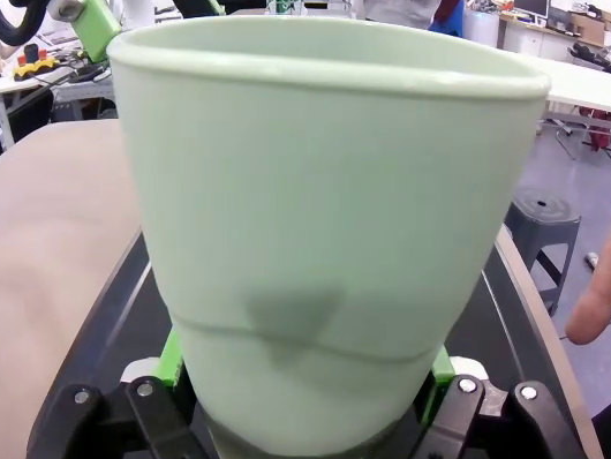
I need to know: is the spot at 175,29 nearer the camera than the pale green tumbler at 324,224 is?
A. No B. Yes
A. No

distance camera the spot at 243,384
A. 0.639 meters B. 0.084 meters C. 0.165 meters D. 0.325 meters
B. 0.084 meters

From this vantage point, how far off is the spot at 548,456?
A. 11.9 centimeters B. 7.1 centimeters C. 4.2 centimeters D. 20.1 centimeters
B. 7.1 centimeters

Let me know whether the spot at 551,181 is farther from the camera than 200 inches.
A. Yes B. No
B. No

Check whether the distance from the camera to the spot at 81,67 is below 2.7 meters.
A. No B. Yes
B. Yes

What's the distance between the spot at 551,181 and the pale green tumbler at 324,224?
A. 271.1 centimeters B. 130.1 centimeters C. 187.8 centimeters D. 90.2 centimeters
A. 271.1 centimeters

